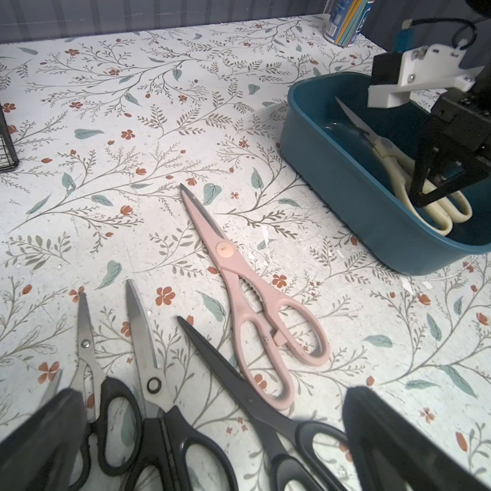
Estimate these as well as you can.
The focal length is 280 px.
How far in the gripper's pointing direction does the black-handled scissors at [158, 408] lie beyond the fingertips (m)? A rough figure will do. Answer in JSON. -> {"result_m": 0.06}
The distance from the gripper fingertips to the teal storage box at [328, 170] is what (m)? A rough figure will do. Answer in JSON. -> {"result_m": 0.25}
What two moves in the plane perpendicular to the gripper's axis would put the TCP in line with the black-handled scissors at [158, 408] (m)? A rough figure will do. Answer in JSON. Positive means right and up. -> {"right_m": -0.04, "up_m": -0.09}
